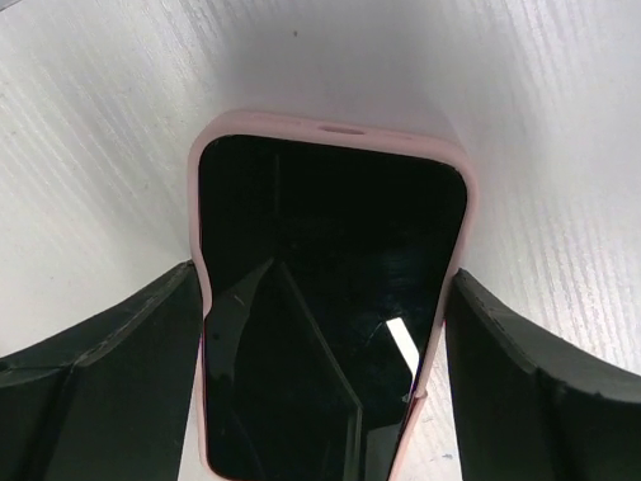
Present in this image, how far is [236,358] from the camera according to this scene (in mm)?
160

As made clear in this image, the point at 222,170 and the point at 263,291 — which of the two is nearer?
the point at 222,170

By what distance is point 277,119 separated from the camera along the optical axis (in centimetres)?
12.4

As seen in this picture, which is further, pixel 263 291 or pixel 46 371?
pixel 263 291

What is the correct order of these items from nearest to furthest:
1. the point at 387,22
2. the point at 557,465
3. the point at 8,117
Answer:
the point at 557,465 < the point at 387,22 < the point at 8,117

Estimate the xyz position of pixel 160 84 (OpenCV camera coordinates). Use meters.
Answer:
(-0.041, -0.040, 0.129)

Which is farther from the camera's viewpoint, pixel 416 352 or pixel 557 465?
pixel 416 352

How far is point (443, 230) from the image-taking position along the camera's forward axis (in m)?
0.13

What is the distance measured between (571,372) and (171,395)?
0.09 metres

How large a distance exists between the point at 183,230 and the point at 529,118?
10.3 centimetres

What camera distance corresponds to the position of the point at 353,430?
17.0 centimetres

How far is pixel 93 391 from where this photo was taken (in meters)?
0.08

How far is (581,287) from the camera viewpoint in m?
0.15

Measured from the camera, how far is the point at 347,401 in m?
0.16

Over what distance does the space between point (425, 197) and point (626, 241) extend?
6.4cm

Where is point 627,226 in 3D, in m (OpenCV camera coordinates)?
(0.086, -0.004, 0.135)

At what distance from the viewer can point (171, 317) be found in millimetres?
119

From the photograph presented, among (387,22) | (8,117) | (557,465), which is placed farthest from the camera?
(8,117)

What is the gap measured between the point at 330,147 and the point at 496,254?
0.203ft

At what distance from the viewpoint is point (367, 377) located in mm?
157

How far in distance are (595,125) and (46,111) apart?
14.5cm

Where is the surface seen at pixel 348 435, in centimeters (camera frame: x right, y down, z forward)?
(1.0, 6.6, 17.1)

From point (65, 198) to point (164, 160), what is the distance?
0.04 meters
